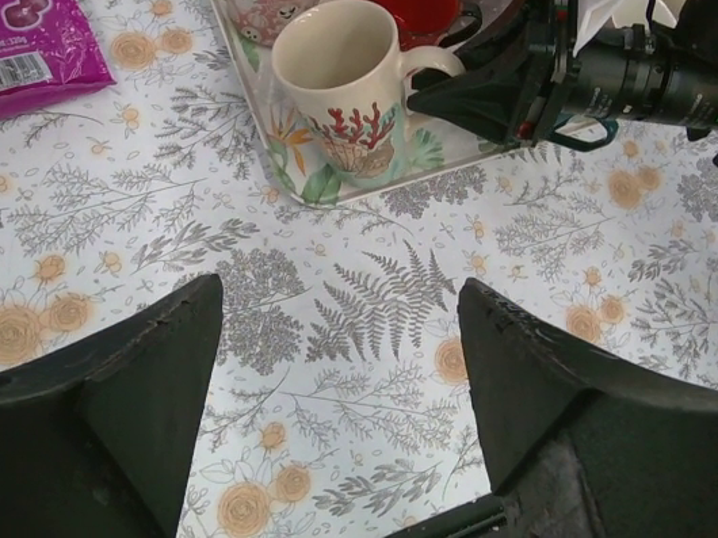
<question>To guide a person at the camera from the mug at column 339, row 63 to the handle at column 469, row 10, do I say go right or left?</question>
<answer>right</answer>
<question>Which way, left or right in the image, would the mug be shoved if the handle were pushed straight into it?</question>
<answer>left</answer>
